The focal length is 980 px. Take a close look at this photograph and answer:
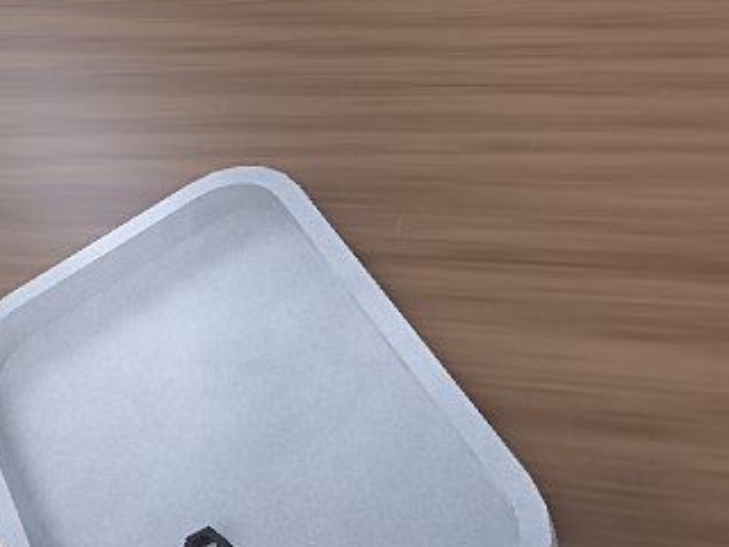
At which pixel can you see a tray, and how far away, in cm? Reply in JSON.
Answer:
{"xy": [256, 447], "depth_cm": 24.4}

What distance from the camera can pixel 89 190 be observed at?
1.059 feet

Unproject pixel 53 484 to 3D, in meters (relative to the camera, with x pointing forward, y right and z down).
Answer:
(0.255, -0.078, 0.053)

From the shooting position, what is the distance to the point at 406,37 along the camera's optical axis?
1.063 feet

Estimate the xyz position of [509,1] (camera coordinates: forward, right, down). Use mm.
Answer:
(321, 47, -89)

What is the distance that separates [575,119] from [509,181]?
0.028 metres

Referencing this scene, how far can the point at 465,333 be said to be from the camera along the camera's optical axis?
24.9 cm

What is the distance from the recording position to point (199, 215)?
29.0cm

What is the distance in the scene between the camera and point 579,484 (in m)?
0.217

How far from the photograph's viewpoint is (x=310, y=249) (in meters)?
0.277

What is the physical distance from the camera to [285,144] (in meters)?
0.310

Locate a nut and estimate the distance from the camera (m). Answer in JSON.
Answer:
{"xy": [199, 543], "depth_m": 0.230}

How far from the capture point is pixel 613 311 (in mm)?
240
